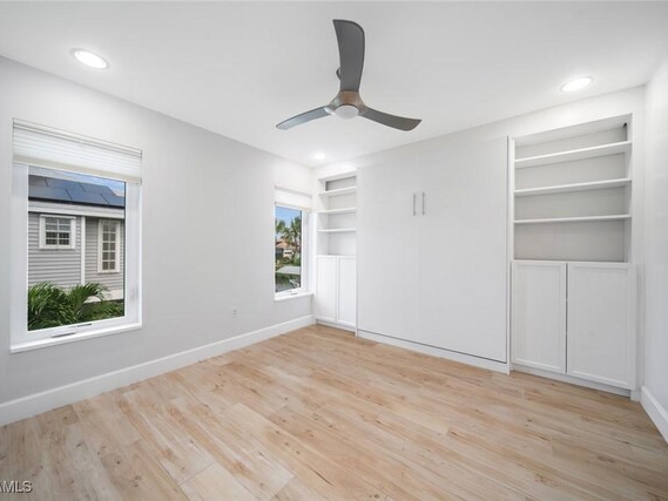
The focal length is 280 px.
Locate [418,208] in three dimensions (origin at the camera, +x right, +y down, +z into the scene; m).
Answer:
(0.98, -0.50, 3.29)

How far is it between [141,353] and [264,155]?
2.64 meters

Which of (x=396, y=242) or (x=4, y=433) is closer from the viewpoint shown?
(x=4, y=433)

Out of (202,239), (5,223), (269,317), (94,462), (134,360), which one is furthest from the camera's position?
(269,317)

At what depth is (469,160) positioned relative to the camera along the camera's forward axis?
2943 mm

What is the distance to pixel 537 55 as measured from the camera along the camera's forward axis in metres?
1.92

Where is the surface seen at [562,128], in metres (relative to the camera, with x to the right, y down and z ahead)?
(2.08, -1.11, 2.59)

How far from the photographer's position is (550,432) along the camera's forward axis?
1.88m

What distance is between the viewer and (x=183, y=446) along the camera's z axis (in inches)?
65.6

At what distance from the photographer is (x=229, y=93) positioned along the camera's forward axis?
91.3 inches

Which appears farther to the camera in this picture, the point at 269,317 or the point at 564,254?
the point at 269,317

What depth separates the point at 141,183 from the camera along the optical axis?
2511mm

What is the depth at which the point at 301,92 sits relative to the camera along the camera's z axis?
2315 mm

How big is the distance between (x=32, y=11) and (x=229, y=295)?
2.58 metres

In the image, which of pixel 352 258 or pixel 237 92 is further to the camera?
pixel 352 258

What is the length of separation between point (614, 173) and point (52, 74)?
15.5ft

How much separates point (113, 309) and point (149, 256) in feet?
1.83

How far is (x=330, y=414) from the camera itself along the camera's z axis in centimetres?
203

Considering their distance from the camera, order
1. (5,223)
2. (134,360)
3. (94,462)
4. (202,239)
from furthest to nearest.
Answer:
(202,239) → (134,360) → (5,223) → (94,462)

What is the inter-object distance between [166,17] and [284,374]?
280 centimetres

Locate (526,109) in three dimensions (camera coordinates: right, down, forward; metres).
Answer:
(1.81, -1.33, 2.68)

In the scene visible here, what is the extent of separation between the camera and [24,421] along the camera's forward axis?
6.06ft

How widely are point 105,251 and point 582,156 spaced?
4.46m
